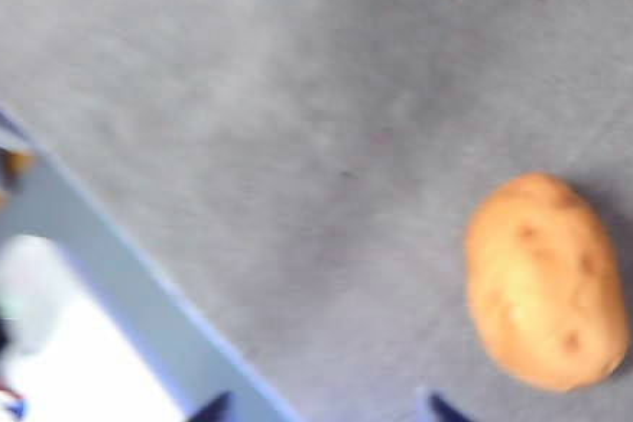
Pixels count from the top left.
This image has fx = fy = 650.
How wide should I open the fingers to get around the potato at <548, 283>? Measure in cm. 6.2 centimetres or so.
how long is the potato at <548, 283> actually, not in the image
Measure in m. Around 0.094 metres long.
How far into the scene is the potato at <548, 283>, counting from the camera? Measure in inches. Roughly 10.3 inches.
